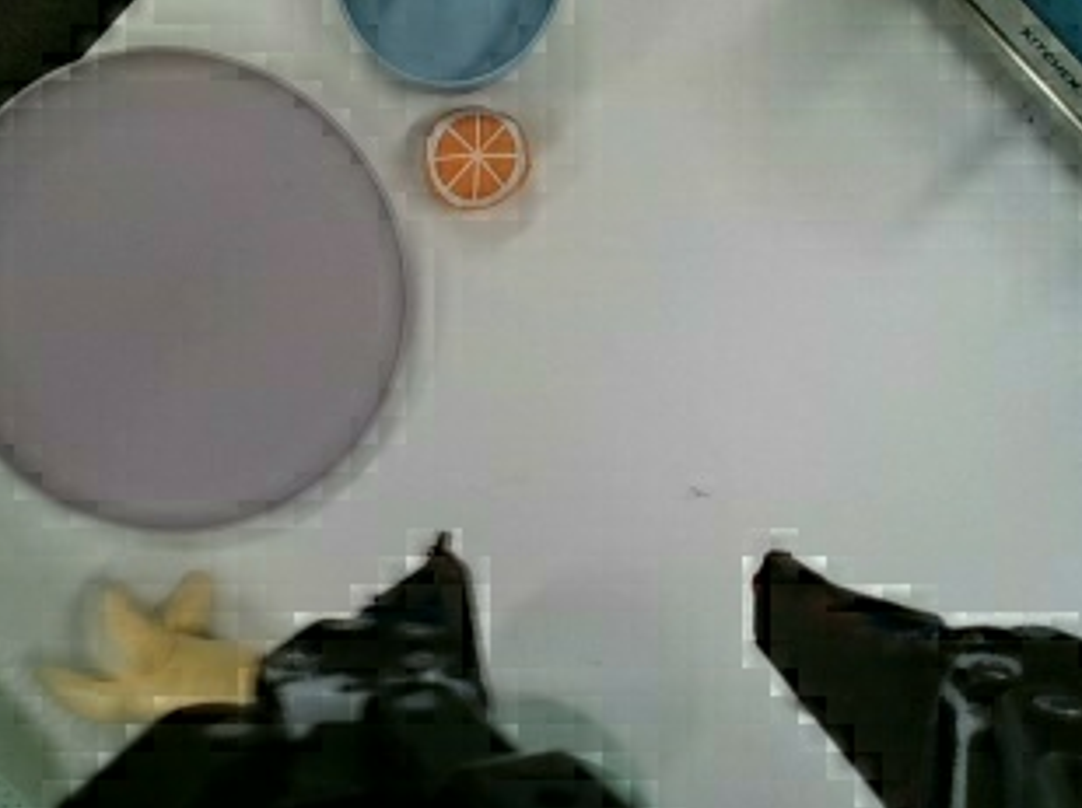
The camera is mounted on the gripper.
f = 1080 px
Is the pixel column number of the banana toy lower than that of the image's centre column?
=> Yes
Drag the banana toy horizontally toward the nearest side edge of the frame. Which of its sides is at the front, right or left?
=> Left
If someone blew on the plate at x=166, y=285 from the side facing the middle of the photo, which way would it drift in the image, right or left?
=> Left
